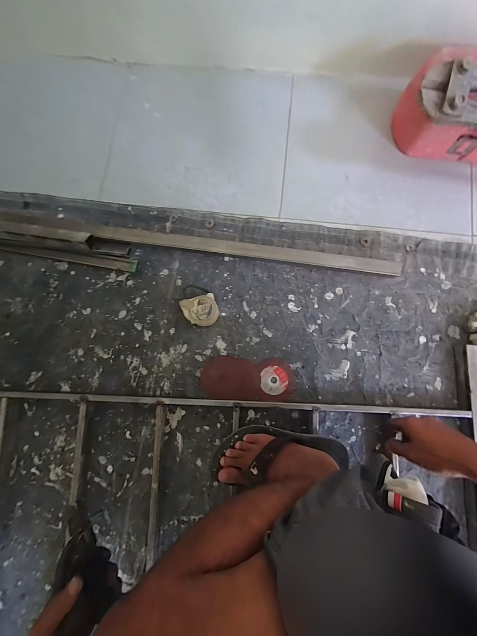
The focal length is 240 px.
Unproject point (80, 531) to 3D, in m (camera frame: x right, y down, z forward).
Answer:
(-0.243, 0.330, 0.362)

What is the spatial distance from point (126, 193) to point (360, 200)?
0.65 metres

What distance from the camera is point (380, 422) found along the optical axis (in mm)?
545

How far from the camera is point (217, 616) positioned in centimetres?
15.3

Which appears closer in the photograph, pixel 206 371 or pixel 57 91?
pixel 206 371

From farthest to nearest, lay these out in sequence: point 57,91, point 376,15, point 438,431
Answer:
point 57,91 > point 376,15 > point 438,431

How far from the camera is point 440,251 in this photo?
1.983 ft

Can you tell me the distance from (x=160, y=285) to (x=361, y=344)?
52.7 centimetres

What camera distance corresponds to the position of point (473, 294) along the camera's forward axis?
586mm

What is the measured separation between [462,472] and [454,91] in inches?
28.07

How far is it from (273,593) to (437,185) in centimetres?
88.7

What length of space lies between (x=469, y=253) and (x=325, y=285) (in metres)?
0.37

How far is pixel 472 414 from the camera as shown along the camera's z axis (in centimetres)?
52.4

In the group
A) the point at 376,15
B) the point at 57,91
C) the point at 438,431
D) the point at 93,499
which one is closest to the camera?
the point at 438,431

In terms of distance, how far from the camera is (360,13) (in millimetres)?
611

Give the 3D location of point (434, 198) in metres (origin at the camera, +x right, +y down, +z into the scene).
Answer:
(0.525, -0.321, 0.631)

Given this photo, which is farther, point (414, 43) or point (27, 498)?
point (414, 43)

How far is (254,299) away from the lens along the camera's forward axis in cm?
60.2

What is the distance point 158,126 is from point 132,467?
2.996 feet

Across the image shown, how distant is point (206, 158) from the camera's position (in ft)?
2.18

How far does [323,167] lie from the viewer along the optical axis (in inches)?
25.46

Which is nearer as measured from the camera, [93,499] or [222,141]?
[93,499]

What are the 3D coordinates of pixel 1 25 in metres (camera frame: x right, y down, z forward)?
(-0.626, -0.774, 0.621)
